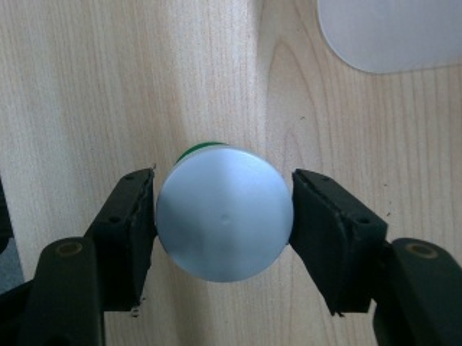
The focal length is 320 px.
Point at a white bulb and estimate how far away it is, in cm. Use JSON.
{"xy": [224, 212], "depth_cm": 8.3}
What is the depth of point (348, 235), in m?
0.070
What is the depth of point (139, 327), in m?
0.153
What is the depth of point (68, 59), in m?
0.136
